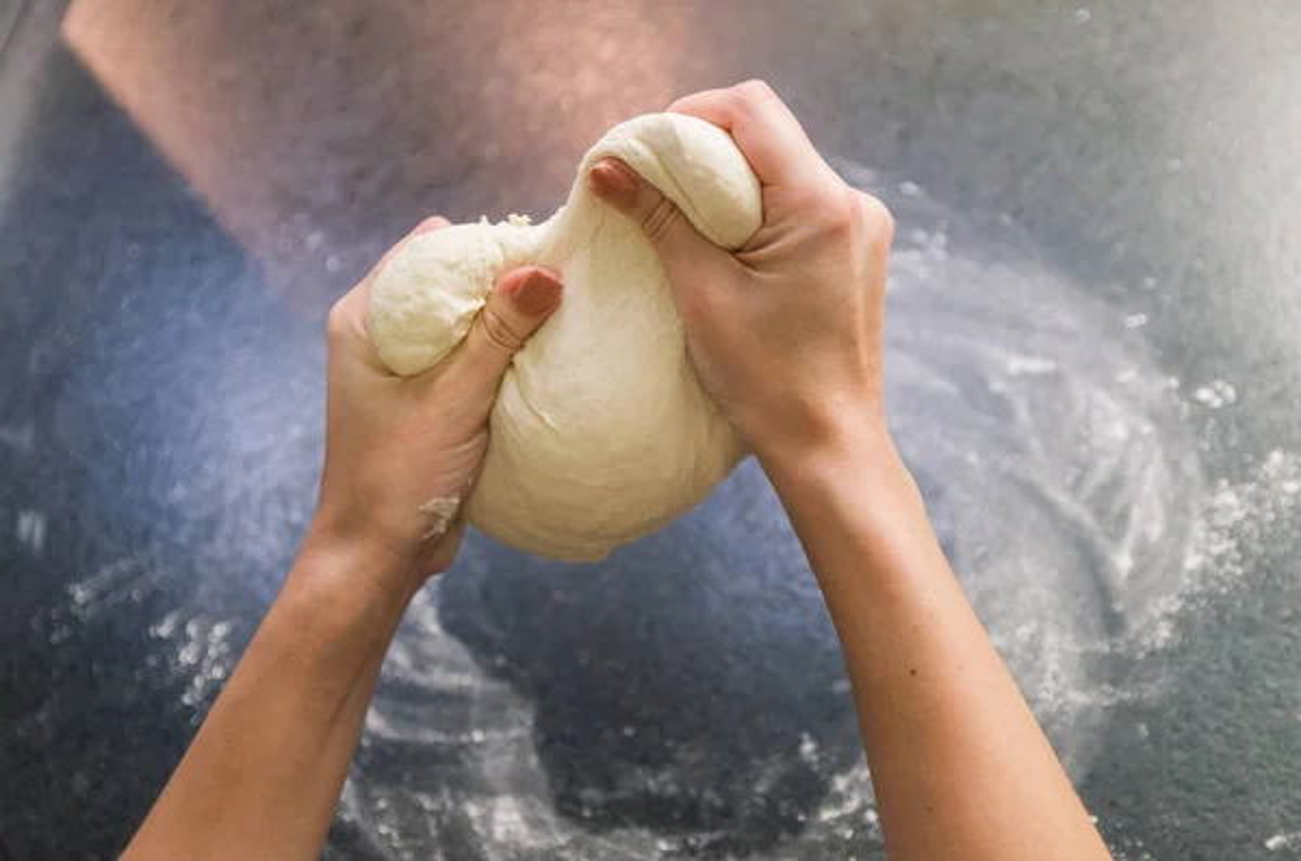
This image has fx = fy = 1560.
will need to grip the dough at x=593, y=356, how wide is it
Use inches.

6.2

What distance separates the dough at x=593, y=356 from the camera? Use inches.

25.5

